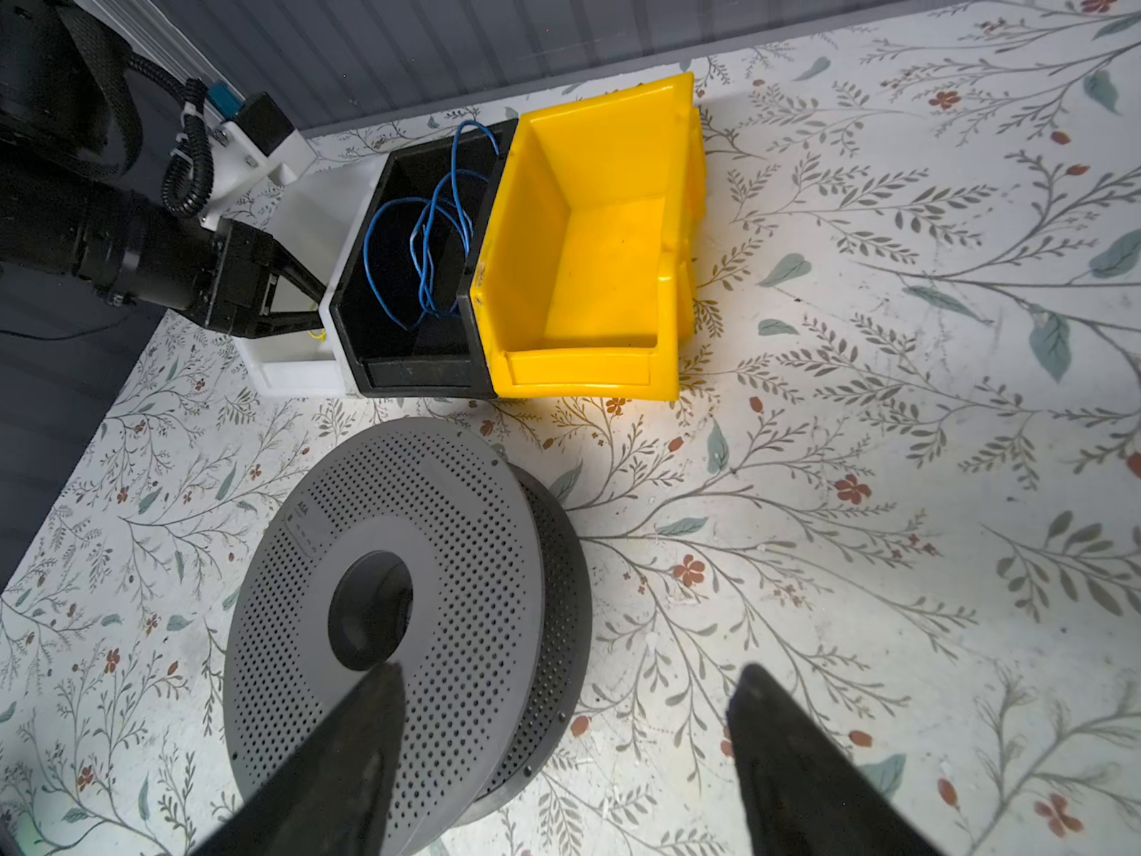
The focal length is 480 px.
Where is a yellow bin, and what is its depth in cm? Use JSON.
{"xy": [580, 292], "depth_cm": 35.3}
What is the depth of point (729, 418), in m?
0.280
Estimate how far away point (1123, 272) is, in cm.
23.1
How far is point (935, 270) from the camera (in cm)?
26.6
